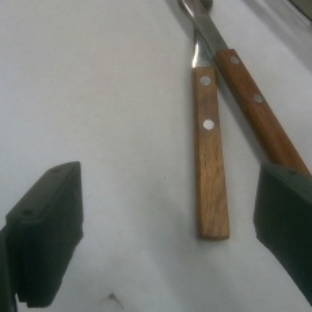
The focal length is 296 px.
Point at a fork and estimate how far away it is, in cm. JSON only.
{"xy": [211, 167], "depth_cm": 15.6}
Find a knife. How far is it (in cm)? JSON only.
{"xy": [263, 121], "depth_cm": 16.2}
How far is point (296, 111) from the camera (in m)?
0.18
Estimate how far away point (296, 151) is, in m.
0.16
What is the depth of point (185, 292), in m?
0.15
